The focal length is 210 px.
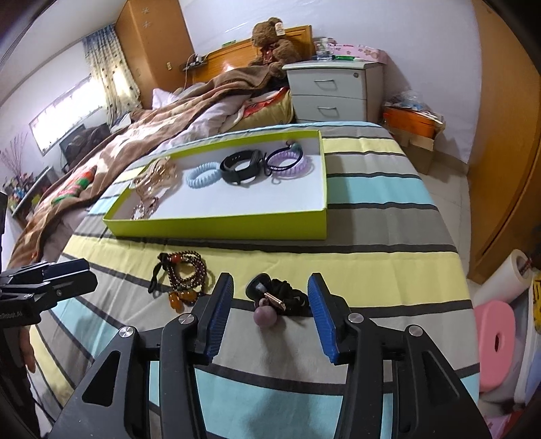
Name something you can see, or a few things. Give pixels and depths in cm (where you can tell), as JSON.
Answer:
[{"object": "orange box", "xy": [410, 123], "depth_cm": 78.1}, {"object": "grey nightstand", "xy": [334, 91], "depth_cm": 74.7}, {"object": "teddy bear", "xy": [270, 40]}, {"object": "pink stool", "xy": [495, 341]}]

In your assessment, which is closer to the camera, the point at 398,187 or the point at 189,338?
the point at 189,338

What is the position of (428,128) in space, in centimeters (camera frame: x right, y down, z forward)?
(80.4, -49.6, 73.2)

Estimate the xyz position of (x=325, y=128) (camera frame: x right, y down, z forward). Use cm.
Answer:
(9.5, -16.4, 31.2)

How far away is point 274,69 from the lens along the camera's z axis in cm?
85.0

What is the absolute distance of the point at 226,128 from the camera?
2.570 ft

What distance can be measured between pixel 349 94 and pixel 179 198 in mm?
849

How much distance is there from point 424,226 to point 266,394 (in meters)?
0.182

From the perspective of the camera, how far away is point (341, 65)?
63.5cm

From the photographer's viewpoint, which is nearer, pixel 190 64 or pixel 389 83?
pixel 389 83

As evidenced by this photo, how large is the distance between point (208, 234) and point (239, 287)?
0.199 feet

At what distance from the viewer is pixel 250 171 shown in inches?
9.24

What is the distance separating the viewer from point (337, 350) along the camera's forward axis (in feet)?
0.207

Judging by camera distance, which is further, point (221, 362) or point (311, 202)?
point (311, 202)

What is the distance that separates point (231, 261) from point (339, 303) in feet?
0.345

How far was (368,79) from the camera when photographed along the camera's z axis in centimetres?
65.2

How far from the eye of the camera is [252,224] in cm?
16.3

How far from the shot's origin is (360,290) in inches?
5.13
